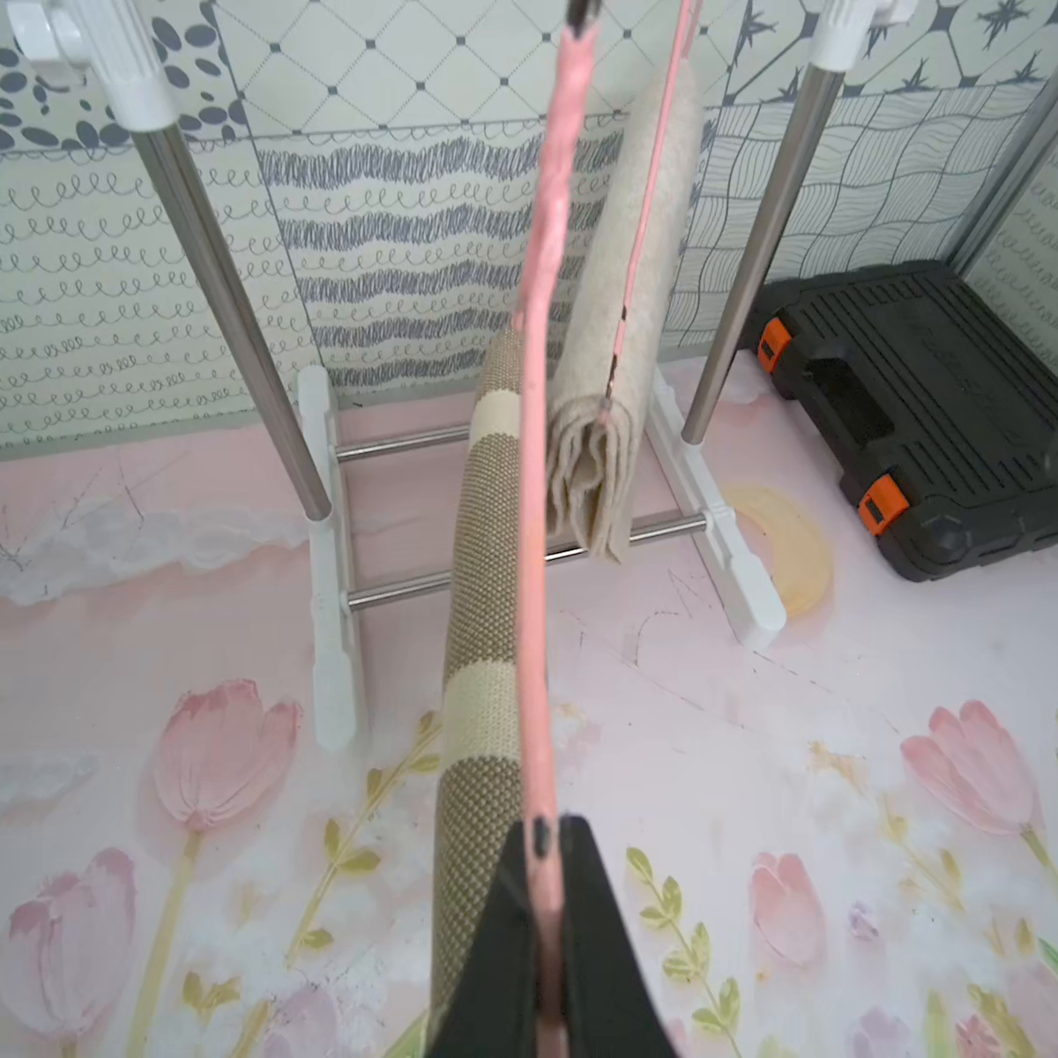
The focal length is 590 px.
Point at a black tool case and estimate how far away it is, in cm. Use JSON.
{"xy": [939, 409], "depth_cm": 62.1}
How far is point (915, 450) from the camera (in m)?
0.587
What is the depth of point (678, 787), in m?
0.480
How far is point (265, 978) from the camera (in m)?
0.402
